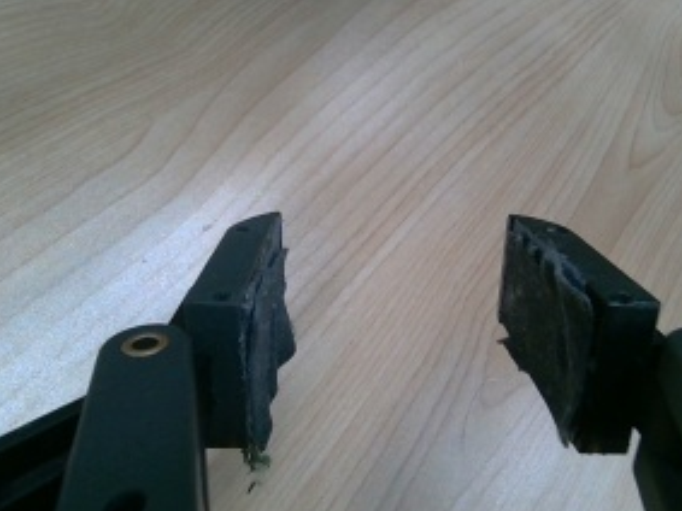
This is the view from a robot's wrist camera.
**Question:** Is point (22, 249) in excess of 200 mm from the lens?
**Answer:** No

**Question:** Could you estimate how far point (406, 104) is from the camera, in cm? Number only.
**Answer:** 18.9

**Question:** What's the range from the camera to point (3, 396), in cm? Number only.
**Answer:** 11.9

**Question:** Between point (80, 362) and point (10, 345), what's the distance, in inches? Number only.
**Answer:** 0.6

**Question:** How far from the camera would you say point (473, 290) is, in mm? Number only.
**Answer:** 169

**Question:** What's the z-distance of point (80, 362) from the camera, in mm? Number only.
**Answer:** 127

